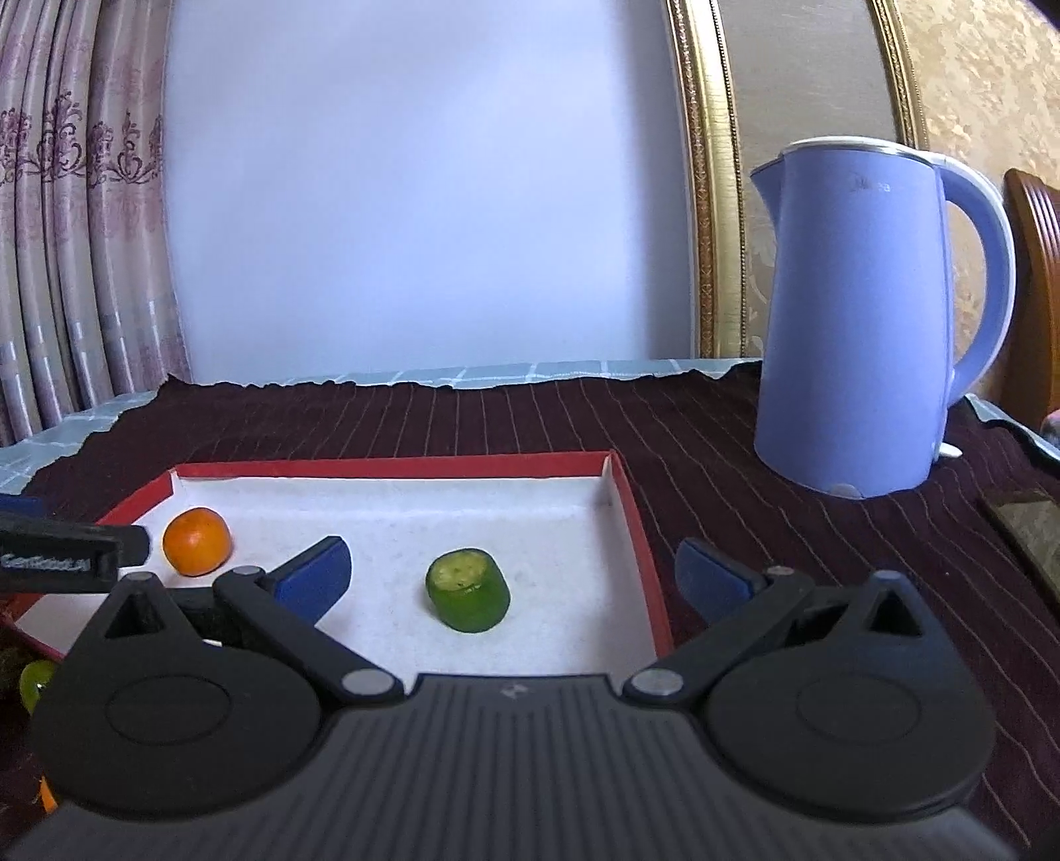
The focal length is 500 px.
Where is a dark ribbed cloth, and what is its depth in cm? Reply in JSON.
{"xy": [682, 434], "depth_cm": 38.3}
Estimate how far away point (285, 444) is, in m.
0.431
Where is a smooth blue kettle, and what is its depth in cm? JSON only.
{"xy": [859, 375], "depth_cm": 24.8}
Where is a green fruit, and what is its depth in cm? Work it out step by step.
Position in the image: (469, 593)
Endpoints: (435, 607), (501, 574)
Size in the image = √((501 − 435)² + (607 − 574)²) = 74 px
Physical size ≈ 3.1 cm
Distance from the camera = focal length × physical size ÷ size in the image = 500 × 3.1 ÷ 74 = 20.9 cm
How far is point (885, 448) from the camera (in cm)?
24.8
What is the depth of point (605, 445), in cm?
37.8
